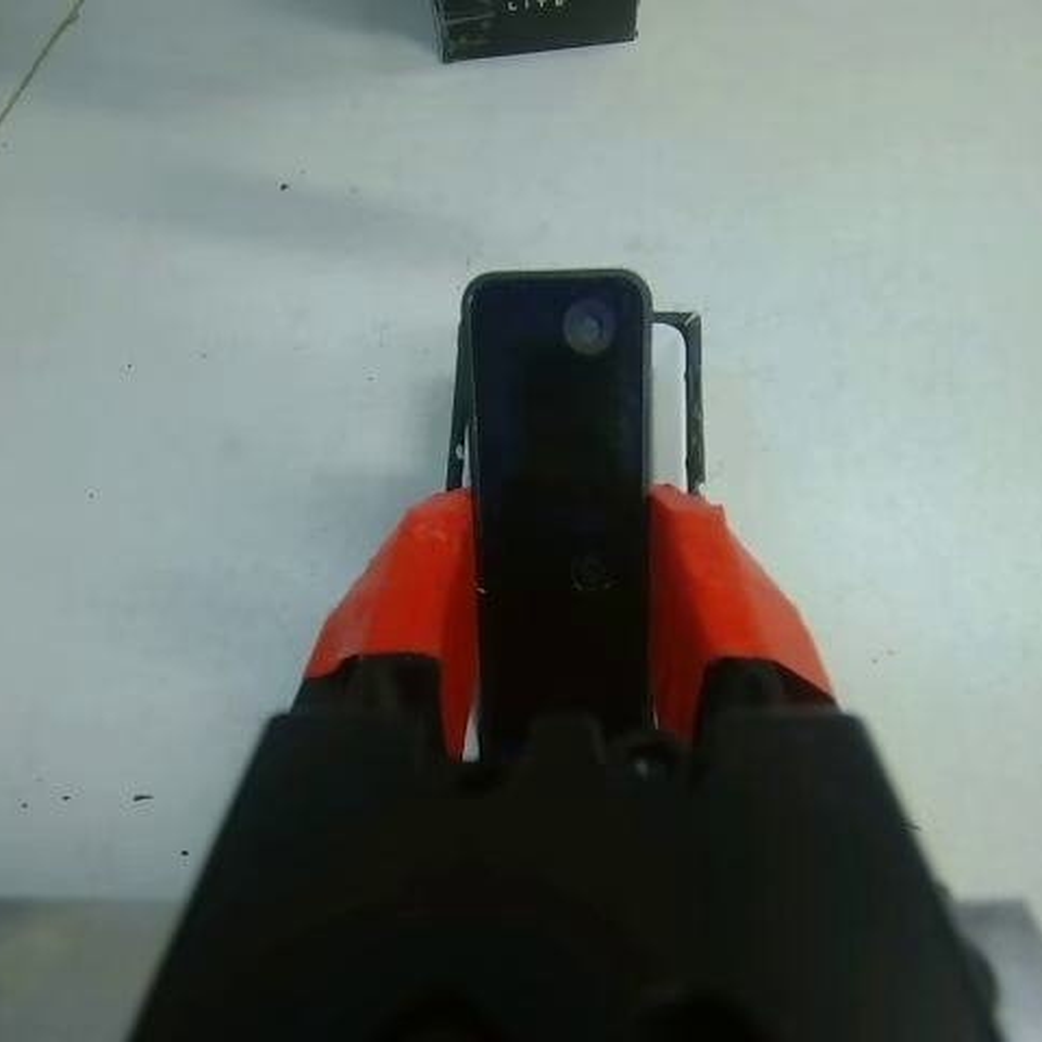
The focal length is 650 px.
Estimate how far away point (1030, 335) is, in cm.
15.0
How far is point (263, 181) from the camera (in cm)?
16.5
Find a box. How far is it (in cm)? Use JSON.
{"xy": [496, 37], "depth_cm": 17.1}
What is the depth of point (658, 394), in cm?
12.6
